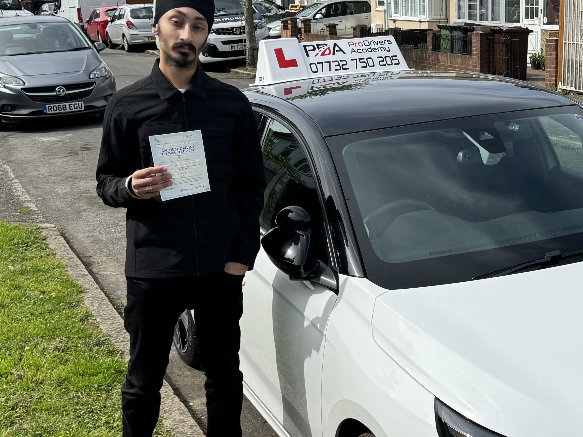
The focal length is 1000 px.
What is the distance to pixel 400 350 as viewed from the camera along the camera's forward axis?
123 inches

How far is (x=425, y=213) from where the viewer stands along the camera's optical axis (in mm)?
3833

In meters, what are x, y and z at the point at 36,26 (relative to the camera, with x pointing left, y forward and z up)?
(4.35, 18.50, 3.34)

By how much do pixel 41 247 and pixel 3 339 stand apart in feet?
8.32

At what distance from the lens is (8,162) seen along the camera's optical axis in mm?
14128

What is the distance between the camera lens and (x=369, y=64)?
722 cm

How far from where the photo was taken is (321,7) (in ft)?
116

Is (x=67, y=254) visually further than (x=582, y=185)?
Yes

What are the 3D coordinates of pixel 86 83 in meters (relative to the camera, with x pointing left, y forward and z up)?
(3.31, 17.37, 2.21)

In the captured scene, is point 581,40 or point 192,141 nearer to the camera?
point 192,141

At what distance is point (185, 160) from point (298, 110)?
796 mm

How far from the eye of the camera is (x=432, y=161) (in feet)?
13.3

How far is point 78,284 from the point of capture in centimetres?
761

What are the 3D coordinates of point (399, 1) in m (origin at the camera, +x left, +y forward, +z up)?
(-4.08, 37.63, 8.16)

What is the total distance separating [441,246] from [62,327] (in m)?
3.57

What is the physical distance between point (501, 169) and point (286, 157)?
967 mm

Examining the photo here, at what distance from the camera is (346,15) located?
3622 centimetres

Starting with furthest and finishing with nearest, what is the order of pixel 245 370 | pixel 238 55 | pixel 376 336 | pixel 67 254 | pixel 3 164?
pixel 238 55
pixel 3 164
pixel 67 254
pixel 245 370
pixel 376 336

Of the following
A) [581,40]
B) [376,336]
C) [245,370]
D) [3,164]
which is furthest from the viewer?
[581,40]

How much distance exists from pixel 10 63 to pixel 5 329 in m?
11.7

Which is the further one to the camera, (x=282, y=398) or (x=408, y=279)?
(x=282, y=398)

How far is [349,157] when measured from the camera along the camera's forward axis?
13.3 ft

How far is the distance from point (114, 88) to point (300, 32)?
15.1 metres
